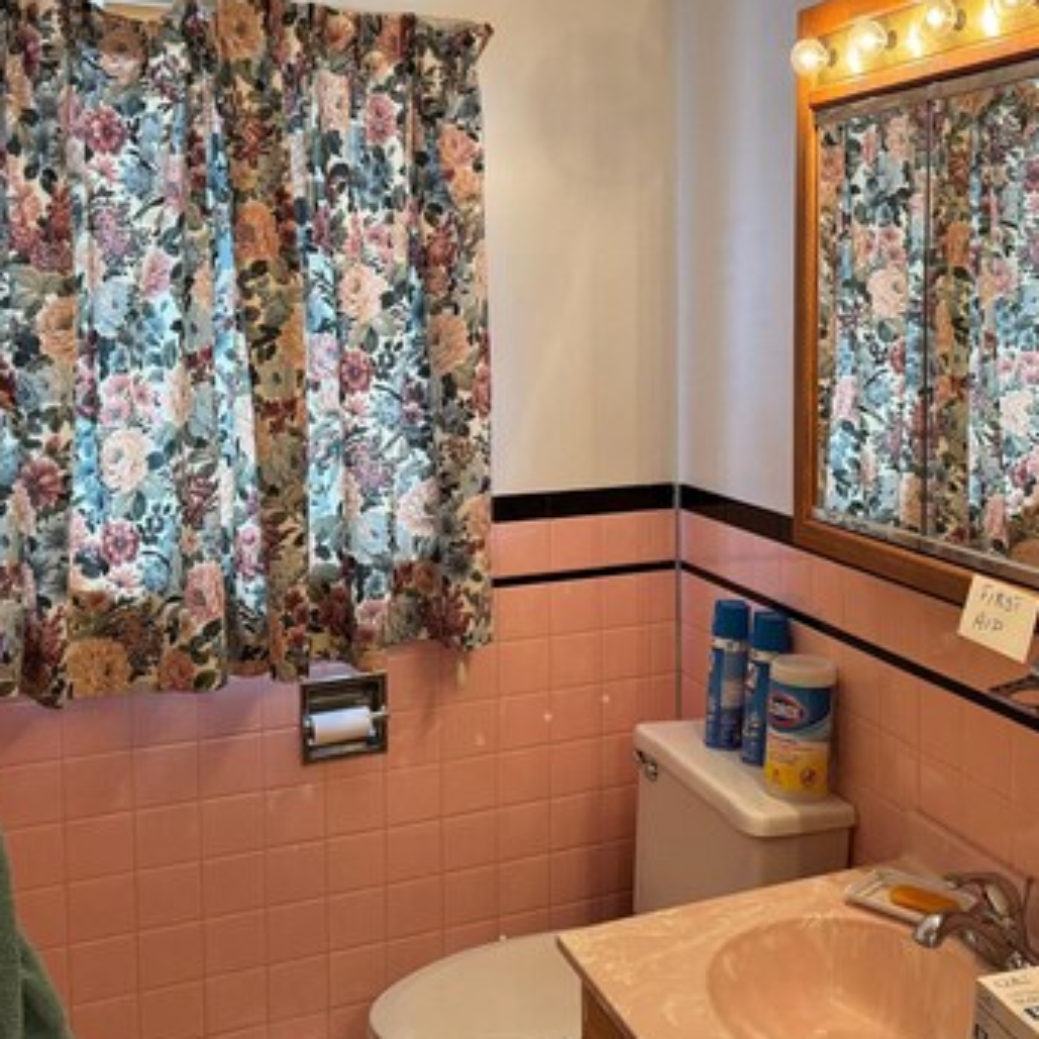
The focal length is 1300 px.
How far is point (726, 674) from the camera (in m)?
2.252
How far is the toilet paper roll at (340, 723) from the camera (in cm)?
235.2
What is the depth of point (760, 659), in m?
2.166
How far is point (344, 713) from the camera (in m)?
2.354
